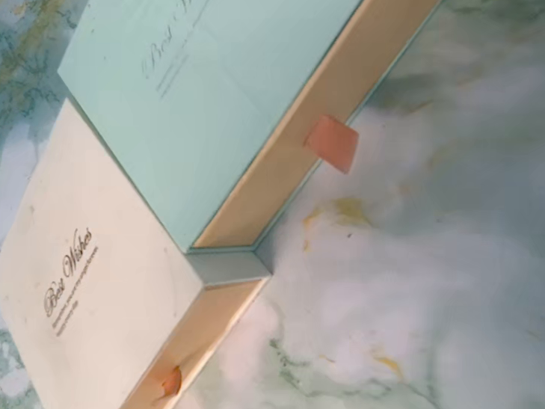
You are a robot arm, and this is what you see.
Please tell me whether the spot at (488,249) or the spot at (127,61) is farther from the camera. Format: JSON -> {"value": "spot at (127,61)"}
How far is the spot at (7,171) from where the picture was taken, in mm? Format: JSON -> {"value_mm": 257}
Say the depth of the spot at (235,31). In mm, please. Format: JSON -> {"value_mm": 137}
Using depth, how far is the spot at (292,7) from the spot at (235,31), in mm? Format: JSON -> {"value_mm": 17}
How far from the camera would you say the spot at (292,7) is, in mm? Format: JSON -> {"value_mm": 128}
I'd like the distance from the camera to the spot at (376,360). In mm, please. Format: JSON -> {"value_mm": 149}
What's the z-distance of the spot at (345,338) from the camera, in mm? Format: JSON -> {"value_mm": 154}
